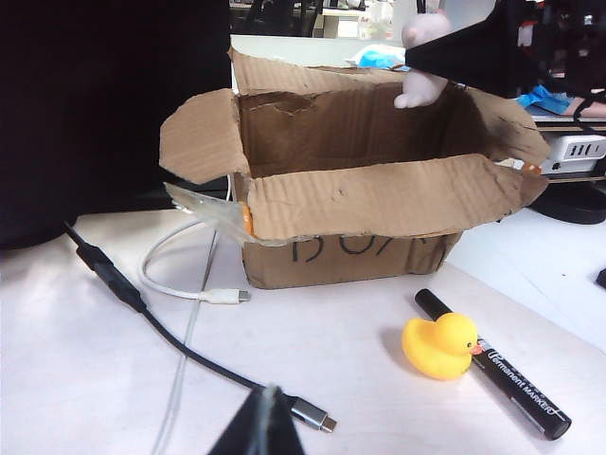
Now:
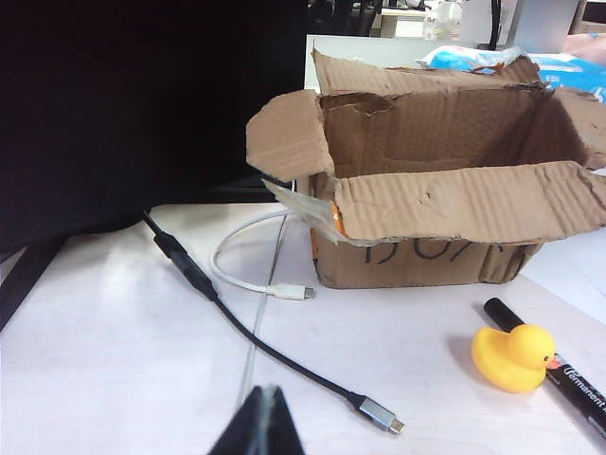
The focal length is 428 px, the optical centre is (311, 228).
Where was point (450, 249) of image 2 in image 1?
[375, 244]
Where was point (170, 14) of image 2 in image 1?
[75, 19]
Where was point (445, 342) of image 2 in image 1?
[378, 336]
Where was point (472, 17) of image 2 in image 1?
[402, 16]
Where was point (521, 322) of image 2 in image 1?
[447, 311]
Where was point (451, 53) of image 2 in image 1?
[377, 52]
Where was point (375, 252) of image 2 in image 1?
[301, 250]
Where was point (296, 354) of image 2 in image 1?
[227, 359]
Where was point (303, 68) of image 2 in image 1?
[229, 69]
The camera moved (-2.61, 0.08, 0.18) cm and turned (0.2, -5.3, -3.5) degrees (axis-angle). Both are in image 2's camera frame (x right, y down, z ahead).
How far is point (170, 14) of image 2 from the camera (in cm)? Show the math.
Same point in image 1: (75, 19)
Lens distortion: small
With the camera's turn undone = (75, 19) rotated by (-0.2, 5.3, 3.5) degrees = (137, 18)
Disparity in x = 137 − 170 = -33 px
Pixels from centre = 137 − 311 = -174 px
Depth = (focal length × move right − pixels from centre × move ahead) ÷ disparity = (428 × (-2.61) − (-174) × 0.18) ÷ (-33) = (-1117.08 − (-31.32)) ÷ (-33) = -1085.76 ÷ (-33) = 32.9 cm
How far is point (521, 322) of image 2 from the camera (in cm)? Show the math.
Same point in image 1: (447, 311)
Lens distortion: small
With the camera's turn undone = (447, 311) rotated by (-0.2, 5.3, 3.5) degrees = (486, 325)
Disparity in x = 486 − 521 = -35 px
Pixels from centre = 486 − 311 = 175 px
Depth = (focal length × move right − pixels from centre × move ahead) ÷ disparity = (428 × (-2.61) − 175 × 0.18) ÷ (-35) = (-1117.08 − 31.5) ÷ (-35) = -1148.58 ÷ (-35) = 32.8 cm
